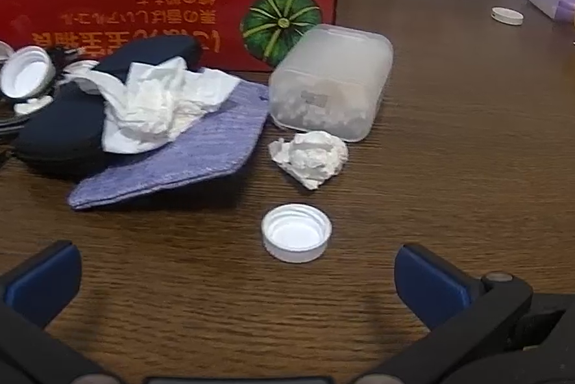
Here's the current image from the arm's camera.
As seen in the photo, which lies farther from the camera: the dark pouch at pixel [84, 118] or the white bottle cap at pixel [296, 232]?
the dark pouch
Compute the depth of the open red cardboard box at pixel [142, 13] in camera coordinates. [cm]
35 cm
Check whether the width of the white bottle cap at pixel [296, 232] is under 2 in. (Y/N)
Y
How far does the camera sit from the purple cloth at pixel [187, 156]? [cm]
22 cm
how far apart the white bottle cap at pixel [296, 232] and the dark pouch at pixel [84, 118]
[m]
0.13 m
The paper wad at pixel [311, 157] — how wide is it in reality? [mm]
30 mm
